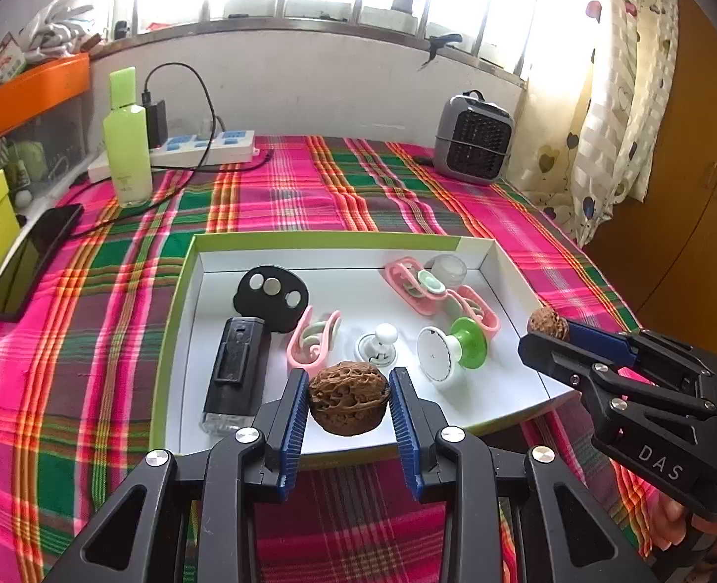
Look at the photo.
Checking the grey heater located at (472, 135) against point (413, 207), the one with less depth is point (413, 207).
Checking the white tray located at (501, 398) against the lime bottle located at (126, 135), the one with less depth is the white tray.
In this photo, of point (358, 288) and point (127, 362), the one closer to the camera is point (127, 362).
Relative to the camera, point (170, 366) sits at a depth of 0.128 meters.
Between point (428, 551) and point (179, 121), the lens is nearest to point (428, 551).
